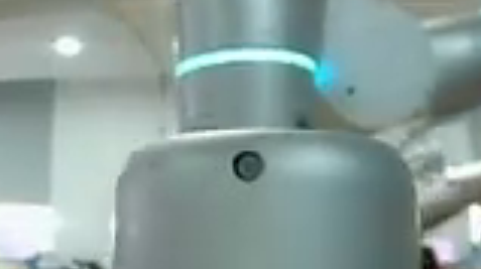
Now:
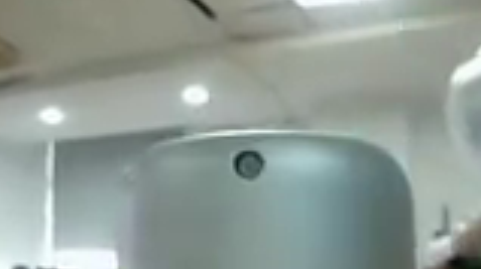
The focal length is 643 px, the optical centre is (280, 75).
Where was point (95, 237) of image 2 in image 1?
out of view
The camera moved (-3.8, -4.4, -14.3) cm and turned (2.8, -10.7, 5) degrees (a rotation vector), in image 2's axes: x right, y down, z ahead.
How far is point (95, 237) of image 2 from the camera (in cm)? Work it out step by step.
Same point in image 1: out of view, so can't triangulate
Depth: about 534.1 cm
